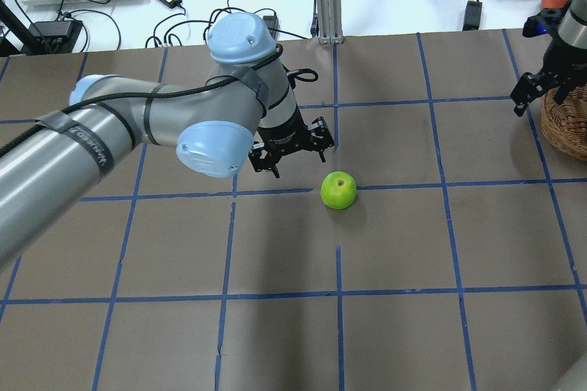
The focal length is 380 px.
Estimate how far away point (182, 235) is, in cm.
86.0
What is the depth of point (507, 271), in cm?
78.7
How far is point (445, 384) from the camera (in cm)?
70.4
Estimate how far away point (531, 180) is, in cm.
86.7
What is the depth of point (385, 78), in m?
1.007
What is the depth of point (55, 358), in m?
0.766
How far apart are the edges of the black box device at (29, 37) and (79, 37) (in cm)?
13.9
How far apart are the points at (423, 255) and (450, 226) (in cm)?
9.3
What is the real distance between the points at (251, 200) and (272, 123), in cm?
36.7
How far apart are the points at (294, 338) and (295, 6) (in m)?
1.035
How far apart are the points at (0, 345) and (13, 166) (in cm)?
68.2
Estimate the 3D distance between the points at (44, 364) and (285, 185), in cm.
60.7
